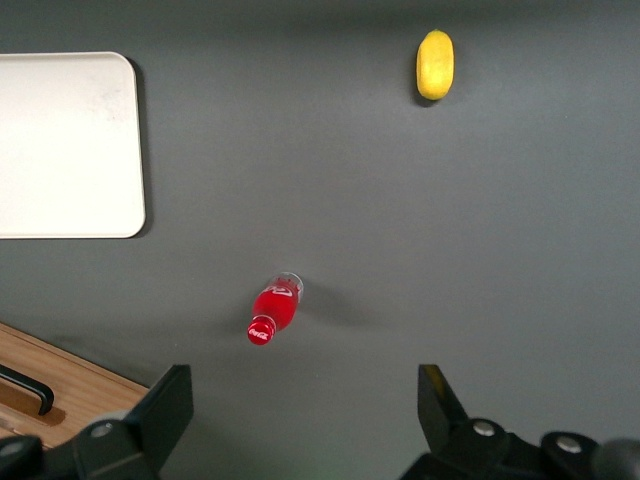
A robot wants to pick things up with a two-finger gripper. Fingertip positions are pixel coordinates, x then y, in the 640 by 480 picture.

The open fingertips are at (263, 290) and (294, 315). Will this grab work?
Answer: No

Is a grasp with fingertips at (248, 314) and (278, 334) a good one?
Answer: Yes

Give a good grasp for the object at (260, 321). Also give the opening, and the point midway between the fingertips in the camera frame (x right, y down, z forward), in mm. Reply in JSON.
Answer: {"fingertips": [[247, 312], [280, 335]], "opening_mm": 44, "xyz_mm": [-67, 92, 425]}

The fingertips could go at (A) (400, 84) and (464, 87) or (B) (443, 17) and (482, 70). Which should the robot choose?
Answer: A

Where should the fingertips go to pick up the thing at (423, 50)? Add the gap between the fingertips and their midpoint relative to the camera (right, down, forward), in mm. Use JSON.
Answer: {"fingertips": [[409, 66], [456, 65]], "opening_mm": 64, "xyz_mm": [147, -237, 519]}

